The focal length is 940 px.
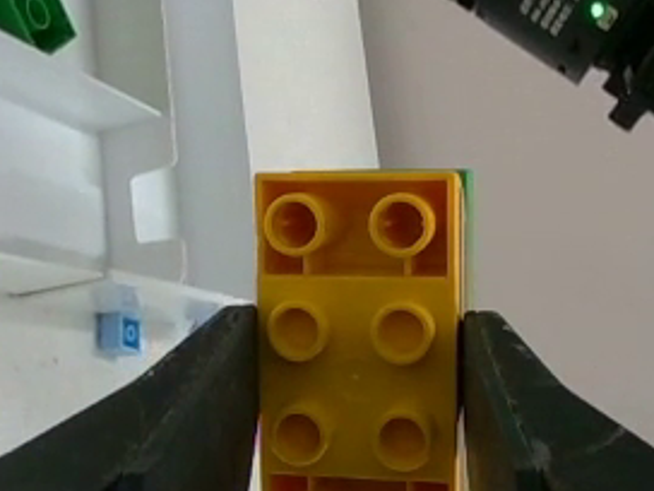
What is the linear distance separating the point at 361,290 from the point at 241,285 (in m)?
0.331

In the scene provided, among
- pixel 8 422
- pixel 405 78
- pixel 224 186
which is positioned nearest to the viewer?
pixel 8 422

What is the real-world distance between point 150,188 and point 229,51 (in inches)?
3.37

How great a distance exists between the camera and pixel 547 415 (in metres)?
0.097

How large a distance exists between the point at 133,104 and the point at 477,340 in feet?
0.977

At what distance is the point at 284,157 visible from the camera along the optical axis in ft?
2.153

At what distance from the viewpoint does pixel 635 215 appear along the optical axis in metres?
0.832

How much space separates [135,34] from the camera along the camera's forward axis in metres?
0.428

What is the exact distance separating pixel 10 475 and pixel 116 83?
35.9 cm

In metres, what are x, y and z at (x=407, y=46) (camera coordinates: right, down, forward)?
(0.082, -0.200, 0.941)

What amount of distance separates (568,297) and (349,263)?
2.383ft

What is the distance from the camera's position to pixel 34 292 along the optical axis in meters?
0.357

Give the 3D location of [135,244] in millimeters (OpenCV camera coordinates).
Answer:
(-81, -1, 413)

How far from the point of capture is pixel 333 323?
5.73 inches

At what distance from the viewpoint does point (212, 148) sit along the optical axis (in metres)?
0.487

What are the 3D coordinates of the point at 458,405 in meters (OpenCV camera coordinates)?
(0.020, 0.025, 0.145)

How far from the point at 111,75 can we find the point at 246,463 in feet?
1.059

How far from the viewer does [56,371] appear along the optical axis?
1.230 ft

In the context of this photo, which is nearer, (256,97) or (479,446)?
(479,446)

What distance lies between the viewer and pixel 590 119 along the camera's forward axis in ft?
2.828

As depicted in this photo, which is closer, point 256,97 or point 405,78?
point 256,97

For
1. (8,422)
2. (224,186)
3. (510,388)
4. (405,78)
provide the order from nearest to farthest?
(510,388)
(8,422)
(224,186)
(405,78)
